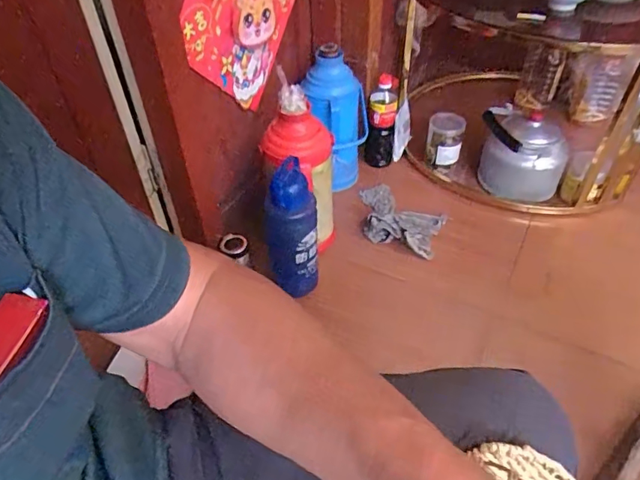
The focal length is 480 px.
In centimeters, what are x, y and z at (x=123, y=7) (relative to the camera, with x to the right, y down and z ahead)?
(-28.3, -33.6, 69.1)

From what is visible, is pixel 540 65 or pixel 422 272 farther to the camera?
pixel 540 65

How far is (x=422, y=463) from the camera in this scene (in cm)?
21.6

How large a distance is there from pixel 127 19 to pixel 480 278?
0.868m

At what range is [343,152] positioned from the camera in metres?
1.223

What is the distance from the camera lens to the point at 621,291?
101.4 centimetres

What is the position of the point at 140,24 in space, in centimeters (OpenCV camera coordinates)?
(-26.3, -31.6, 70.2)

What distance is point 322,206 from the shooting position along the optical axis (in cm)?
105.5

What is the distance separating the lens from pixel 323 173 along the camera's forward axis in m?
0.997

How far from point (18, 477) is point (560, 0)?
1.161 metres

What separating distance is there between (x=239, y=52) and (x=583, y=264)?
88.9 cm

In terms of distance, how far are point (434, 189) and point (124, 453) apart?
1096 millimetres

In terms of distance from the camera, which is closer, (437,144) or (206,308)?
(206,308)

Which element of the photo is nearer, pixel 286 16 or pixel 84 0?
pixel 84 0

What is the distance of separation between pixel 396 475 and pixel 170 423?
0.900 feet

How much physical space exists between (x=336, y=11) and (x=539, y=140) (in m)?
0.578

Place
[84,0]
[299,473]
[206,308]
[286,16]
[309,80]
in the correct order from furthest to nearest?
[309,80], [286,16], [84,0], [299,473], [206,308]

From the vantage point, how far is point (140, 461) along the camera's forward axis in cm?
37.1

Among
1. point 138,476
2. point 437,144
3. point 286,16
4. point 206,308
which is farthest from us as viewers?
point 437,144

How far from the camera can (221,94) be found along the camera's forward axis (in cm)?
98.8

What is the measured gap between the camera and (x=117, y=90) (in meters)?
0.810

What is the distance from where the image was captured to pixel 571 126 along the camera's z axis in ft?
4.617

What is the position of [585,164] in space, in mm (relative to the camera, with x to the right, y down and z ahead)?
(636, -182, 1145)
